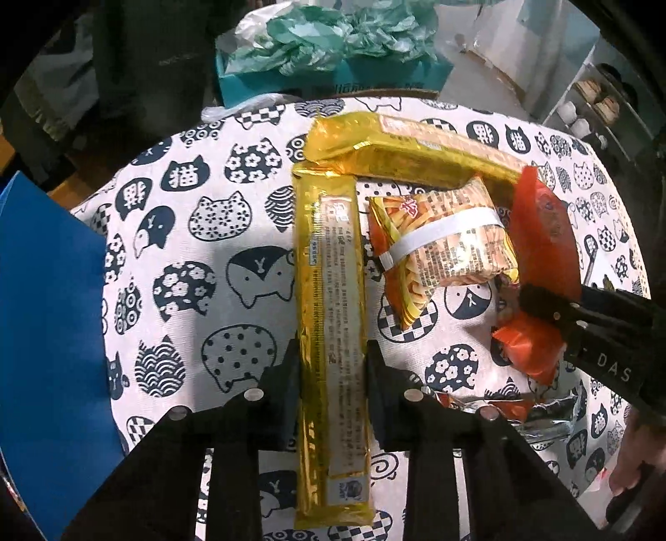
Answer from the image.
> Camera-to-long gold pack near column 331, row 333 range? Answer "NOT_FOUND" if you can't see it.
110 mm
